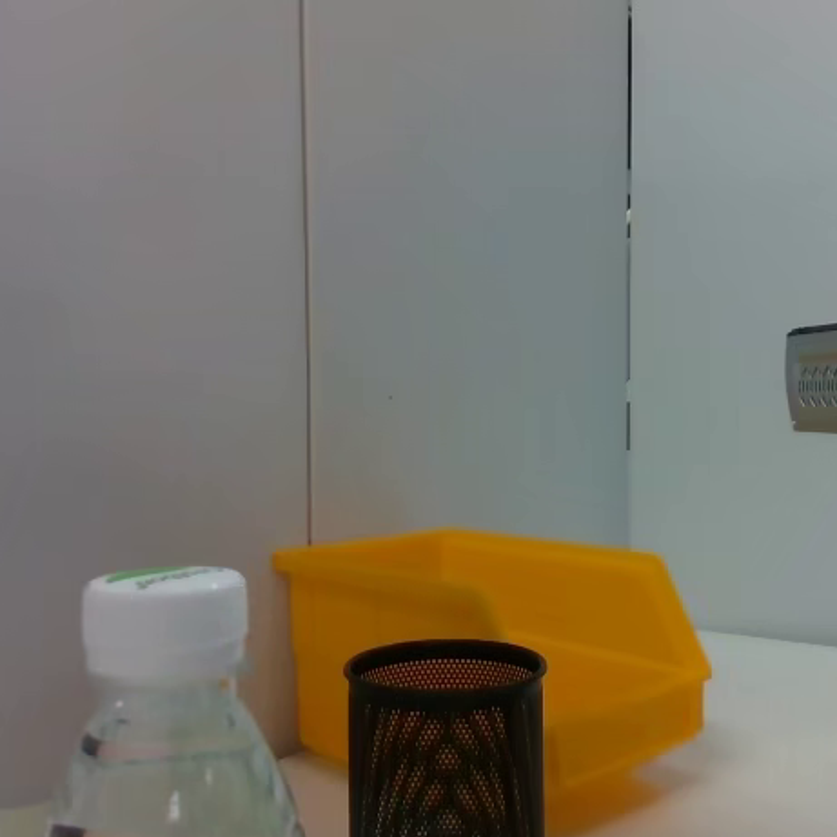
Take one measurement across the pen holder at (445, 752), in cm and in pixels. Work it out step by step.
Physical span ≈ 7.6 cm
Edges: (349, 755), (541, 755)
Span in pixels = 541 − 349 = 192 px
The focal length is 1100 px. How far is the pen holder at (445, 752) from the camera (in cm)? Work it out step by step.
Depth = focal length × physical span / span in pixels = 1100 × 7.6 / 192 = 43.5 cm
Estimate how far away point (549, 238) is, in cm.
89.3
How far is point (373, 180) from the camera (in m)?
0.716
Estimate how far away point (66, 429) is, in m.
0.540
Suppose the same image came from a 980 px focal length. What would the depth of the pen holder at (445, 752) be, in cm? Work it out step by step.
Depth = focal length × physical span / span in pixels = 980 × 7.6 / 192 = 38.8 cm
